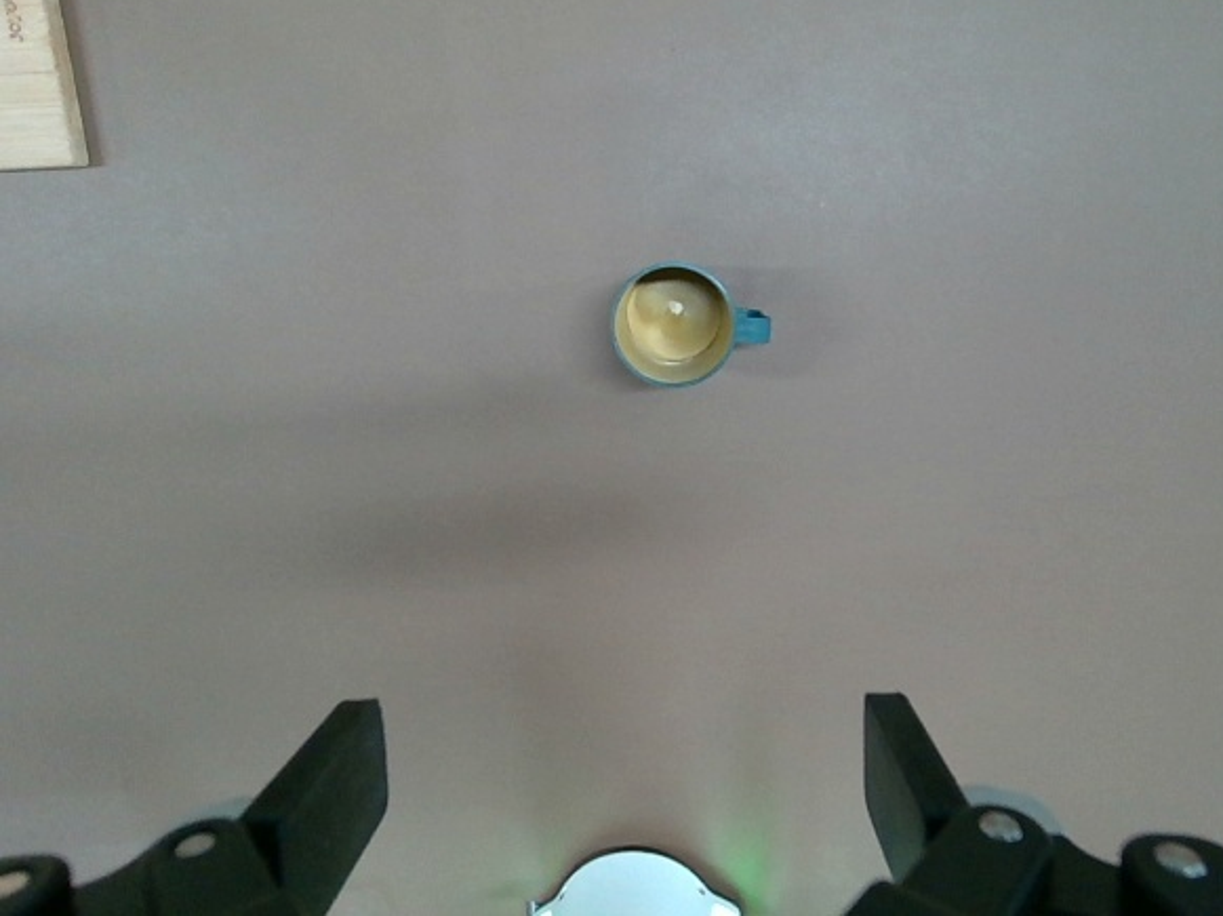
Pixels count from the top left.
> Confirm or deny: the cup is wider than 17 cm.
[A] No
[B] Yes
A
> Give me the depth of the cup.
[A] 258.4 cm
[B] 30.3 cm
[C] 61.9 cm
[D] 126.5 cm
C
